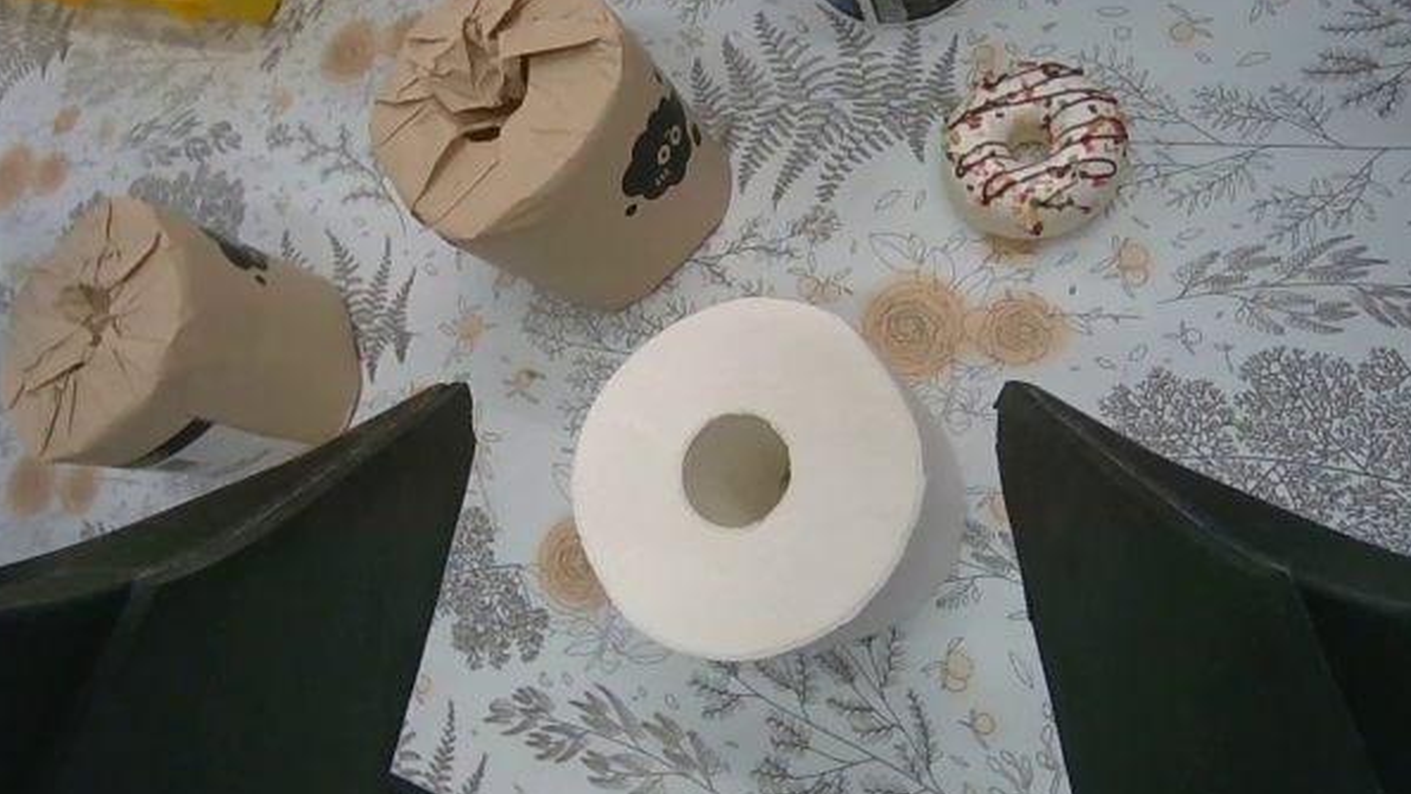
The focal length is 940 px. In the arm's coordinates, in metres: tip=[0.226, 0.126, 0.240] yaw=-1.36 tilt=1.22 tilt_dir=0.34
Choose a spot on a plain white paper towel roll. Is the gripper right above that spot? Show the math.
Plain white paper towel roll: pixel (768, 490)
Going straight down, the gripper lands at: (894, 491)
Error right in the picture: about -0.043 m
Error up in the picture: about 0.003 m
Picture right, in the arm's axes = (cos(yaw), sin(yaw)) = (cos(-1.36), sin(-1.36)) = (0.209, -0.978)
Picture up, in the arm's axes = (-sin(yaw), cos(yaw)) = (0.978, 0.209)
Move = error right * picture right + error up * picture up = -0.043 * (0.209, -0.978) + 0.003 * (0.978, 0.209) = (-0.006, 0.043) m
Goal = tip + move = (0.226, 0.126) + (-0.006, 0.043) = (0.220, 0.169) m
Distance to move = sqrt((-0.006)^2 + 0.043^2) = 0.043 m
Lined up (within 0.02 m)? 0.043 >= 0.02, so no
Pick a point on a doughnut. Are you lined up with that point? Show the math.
Doughnut: pixel (1041, 103)
Going straight down, the gripper lands at: (894, 491)
Error right in the picture: about 0.050 m
Error up in the picture: about 0.150 m
Picture right, in the arm's axes = (cos(yaw), sin(yaw)) = (cos(-1.36), sin(-1.36)) = (0.209, -0.978)
Picture up, in the arm's axes = (-sin(yaw), cos(yaw)) = (0.978, 0.209)
Move = error right * picture right + error up * picture up = 0.050 * (0.209, -0.978) + 0.150 * (0.978, 0.209) = (0.157, -0.018) m
Goal = tip + move = (0.226, 0.126) + (0.157, -0.018) = (0.383, 0.108) m
Distance to move = sqrt(0.157^2 + (-0.018)^2) = 0.158 m
Lined up (within 0.02 m)? 0.158 >= 0.02, so no
